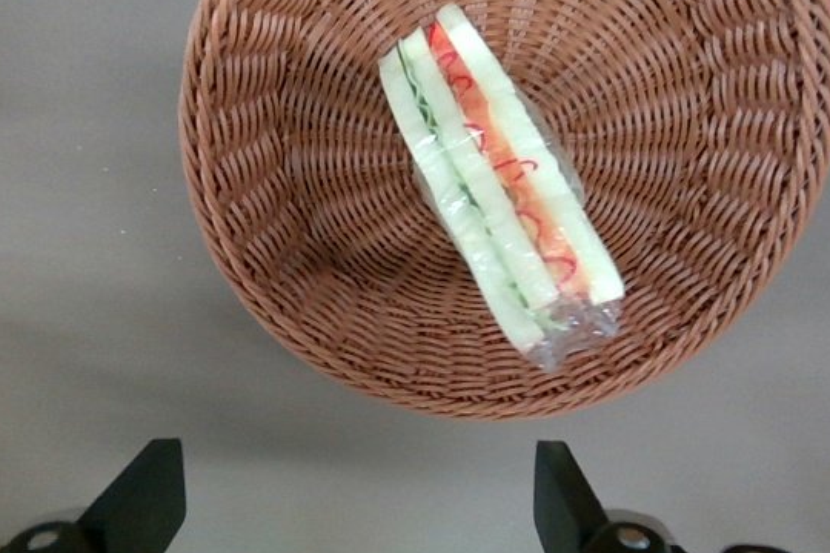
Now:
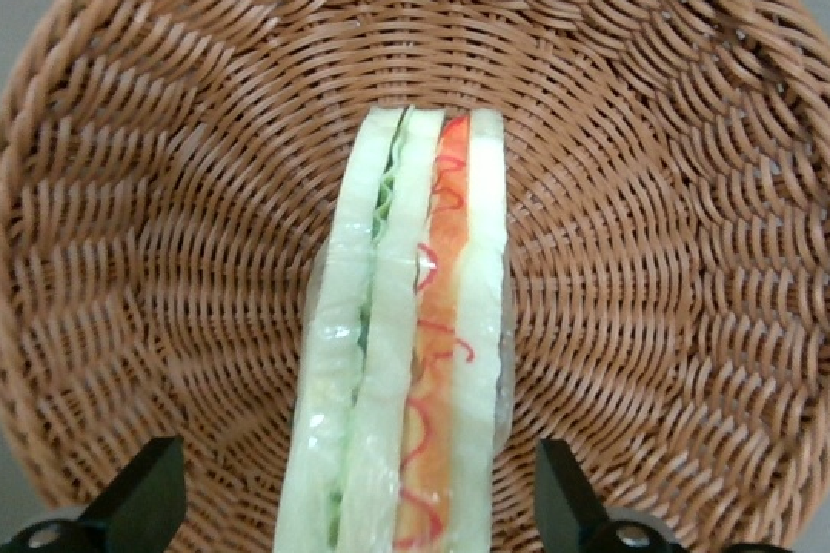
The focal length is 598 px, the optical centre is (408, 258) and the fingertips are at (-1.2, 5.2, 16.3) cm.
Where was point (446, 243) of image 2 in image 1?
[477, 113]
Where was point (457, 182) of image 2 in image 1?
[459, 68]
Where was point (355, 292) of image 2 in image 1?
[449, 178]
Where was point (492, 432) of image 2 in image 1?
[572, 197]
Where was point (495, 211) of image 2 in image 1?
[493, 70]
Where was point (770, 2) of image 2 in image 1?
out of view
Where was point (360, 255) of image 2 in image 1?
[437, 156]
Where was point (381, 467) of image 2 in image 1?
[523, 255]
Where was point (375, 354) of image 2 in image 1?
[482, 202]
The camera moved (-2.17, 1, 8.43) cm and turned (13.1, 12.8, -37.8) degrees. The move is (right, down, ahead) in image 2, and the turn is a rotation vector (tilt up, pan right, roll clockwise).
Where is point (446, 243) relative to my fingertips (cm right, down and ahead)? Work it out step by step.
Same point in image 1: (477, 113)
Lens distortion: small
With the camera's turn undone = (477, 113) rotated by (-13.1, -12.8, 37.8) degrees = (381, 272)
Parallax in x = 381 − 446 = -65 px
Pixels from centre = 381 − 408 = -27 px
Depth = (focal length × move right − pixels from centre × move ahead) ÷ parallax = (598 × (-2.17) − (-27) × 8.43) ÷ (-65) = (-1297.66 − (-227.61)) ÷ (-65) = -1070.05 ÷ (-65) = 16.5 cm
Right of the camera = (x − centre x) × depth ÷ focal length = (446 − 408) × 16.5 ÷ 598 = 1.0 cm
Down from the camera = (y − centre y) × depth ÷ focal length = (243 − 258) × 16.5 ÷ 598 = -0.4 cm
From the fingertips = (right, down, depth) − fingertips = (1.0, -0.4, 16.5) − (-1.2, 5.2, 16.3) = (2.2, -5.6, 0.2) cm
Is that point where the fingertips would close? no
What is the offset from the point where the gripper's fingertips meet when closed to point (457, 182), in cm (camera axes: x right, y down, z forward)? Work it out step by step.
Same point in image 1: (459, 68)
Lens distortion: small
With the camera's turn undone = (459, 68) rotated by (-13.1, -12.8, 37.8) degrees = (393, 228)
Parallax in x = 393 − 457 = -64 px
Pixels from centre = 393 − 408 = -15 px
Depth = (focal length × move right − pixels from centre × move ahead) ÷ parallax = (598 × (-2.17) − (-15) × 8.43) ÷ (-64) = (-1297.66 − (-126.45)) ÷ (-64) = -1171.21 ÷ (-64) = 18.3 cm
Right of the camera = (x − centre x) × depth ÷ focal length = (457 − 408) × 18.3 ÷ 598 = 1.5 cm
Down from the camera = (y − centre y) × depth ÷ focal length = (182 − 258) × 18.3 ÷ 598 = -2.3 cm
From the fingertips = (right, down, depth) − fingertips = (1.5, -2.3, 18.3) − (-1.2, 5.2, 16.3) = (2.7, -7.5, 2.0) cm
Is that point where the fingertips would close? no
